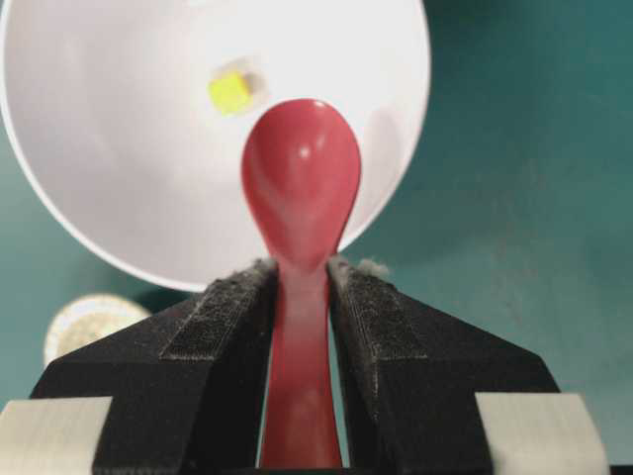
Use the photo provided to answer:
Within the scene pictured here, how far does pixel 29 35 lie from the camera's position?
9.58 inches

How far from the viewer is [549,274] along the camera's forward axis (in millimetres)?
273

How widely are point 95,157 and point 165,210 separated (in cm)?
3.4

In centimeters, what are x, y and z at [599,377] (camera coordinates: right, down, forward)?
(12.5, 5.7, 27.9)

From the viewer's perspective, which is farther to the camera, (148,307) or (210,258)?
(148,307)

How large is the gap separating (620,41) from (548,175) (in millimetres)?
59

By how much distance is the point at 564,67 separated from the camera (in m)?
0.262

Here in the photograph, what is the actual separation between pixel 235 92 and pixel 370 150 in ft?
0.204

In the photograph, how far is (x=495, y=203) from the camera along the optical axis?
276 millimetres

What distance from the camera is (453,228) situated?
0.281m

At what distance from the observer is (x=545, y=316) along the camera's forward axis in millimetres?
277

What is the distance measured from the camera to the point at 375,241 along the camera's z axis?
0.287 metres

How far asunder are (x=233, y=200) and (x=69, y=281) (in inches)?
4.36

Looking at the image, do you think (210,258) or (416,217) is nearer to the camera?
(210,258)

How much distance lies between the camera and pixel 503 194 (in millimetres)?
275

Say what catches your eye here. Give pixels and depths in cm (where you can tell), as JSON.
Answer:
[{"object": "block", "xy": [230, 91], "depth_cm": 26.1}, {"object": "spoon", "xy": [300, 173]}]

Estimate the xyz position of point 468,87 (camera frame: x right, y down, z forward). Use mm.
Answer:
(65, -67, 270)
